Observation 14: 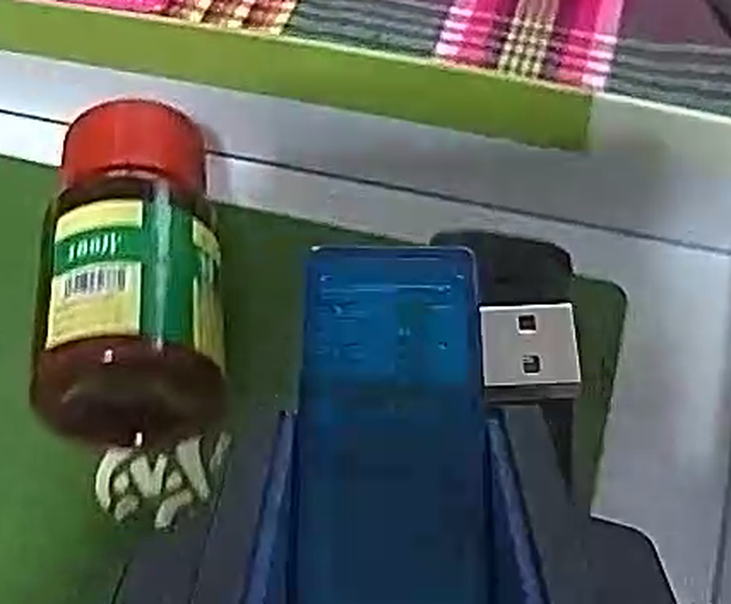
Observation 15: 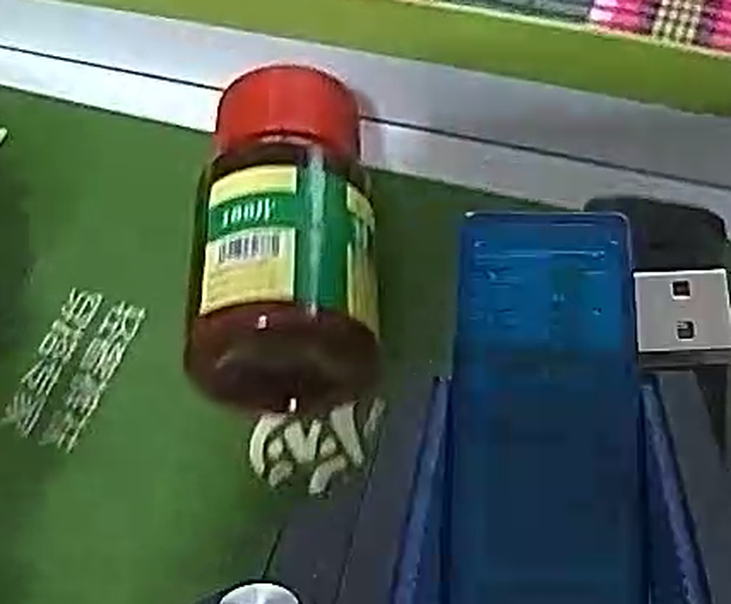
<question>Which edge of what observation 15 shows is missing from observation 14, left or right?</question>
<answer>left</answer>
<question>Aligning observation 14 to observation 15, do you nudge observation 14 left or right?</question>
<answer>right</answer>
